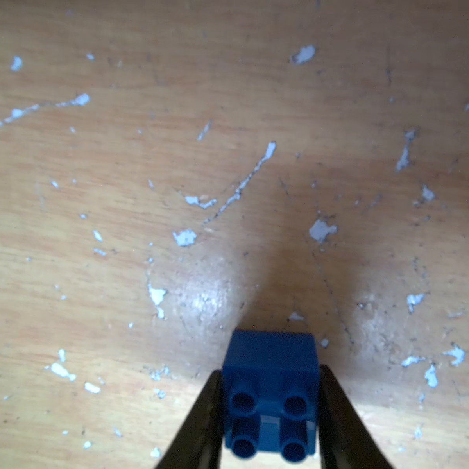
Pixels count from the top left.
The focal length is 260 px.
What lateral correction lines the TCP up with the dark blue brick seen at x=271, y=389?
0.1in to the right, roughly.
